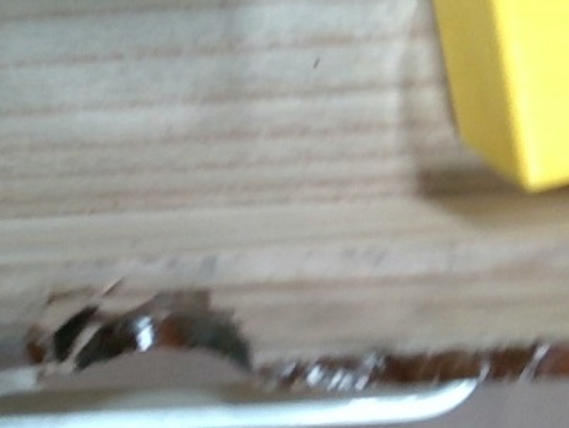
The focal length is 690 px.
In this picture, how far from the camera is pixel [235, 200]?
A: 31 cm B: 19 cm C: 51 cm D: 12 cm
B: 19 cm

Between pixel [105, 322] and pixel [495, 391], what's closest to the camera?
A: pixel [105, 322] B: pixel [495, 391]
A: pixel [105, 322]

In this picture, how far from the camera is pixel [327, 103]?
A: 5 cm B: 10 cm C: 19 cm
C: 19 cm

Which is farther away in this picture, pixel [555, 246] or pixel [370, 200]?
A: pixel [370, 200] B: pixel [555, 246]
A: pixel [370, 200]

Estimate depth: pixel [62, 52].
A: 18 cm B: 60 cm C: 40 cm D: 27 cm
A: 18 cm

What is the true 3D distance from pixel [495, 391] to pixel [235, 200]?
A: 22 cm B: 148 cm C: 41 cm D: 78 cm
A: 22 cm

